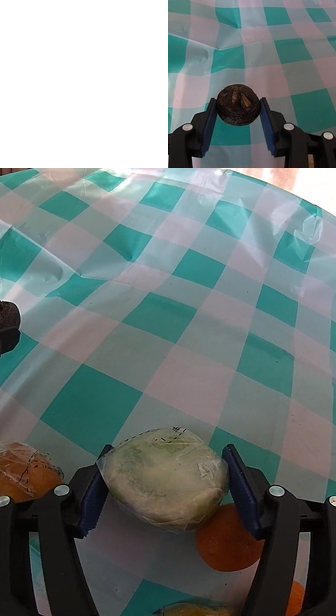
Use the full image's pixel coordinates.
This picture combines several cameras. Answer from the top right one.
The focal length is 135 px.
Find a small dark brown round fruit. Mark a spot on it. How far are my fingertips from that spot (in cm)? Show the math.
Where the fingertips would meet: at (238, 103), depth ≈ 13.1 cm
Small dark brown round fruit: at (238, 104), depth ≈ 10.5 cm
Ahead = object depth − fingertip depth = 10.5 − 13.1 = -2.6 cm
Right of the fingertips ≈ 0.0 cm
Down from the fingertips ≈ -0.6 cm
Distance = √(ahead² + right² + down²) = √((-2.6)² + 0.0² + (-0.6)²) = 2.7 cm
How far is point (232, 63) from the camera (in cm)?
21.9
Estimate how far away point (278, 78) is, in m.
0.18
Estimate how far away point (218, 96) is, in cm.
11.7
